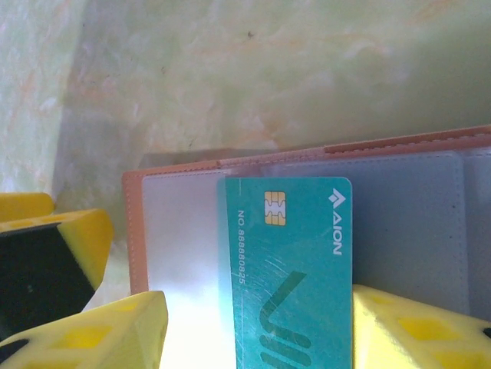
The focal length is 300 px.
Moving sideways, through which edge could the holder at pixel 413,207 leave the frame only after the longer trip: right or left?
[1] left [2] right
1
Suppose the robot wants the holder at pixel 413,207 dead centre in its view. Should it rotate the camera left or right?
[1] left [2] right
2
